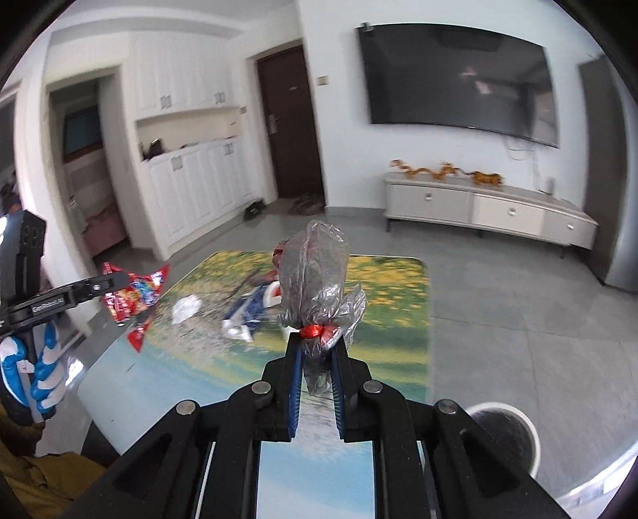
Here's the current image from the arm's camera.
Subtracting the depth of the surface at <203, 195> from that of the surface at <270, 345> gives -185 centimetres.
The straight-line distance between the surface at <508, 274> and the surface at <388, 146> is 127 centimetres.
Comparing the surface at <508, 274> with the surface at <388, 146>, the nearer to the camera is the surface at <508, 274>.
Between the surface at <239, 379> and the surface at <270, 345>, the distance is 7 centimetres.
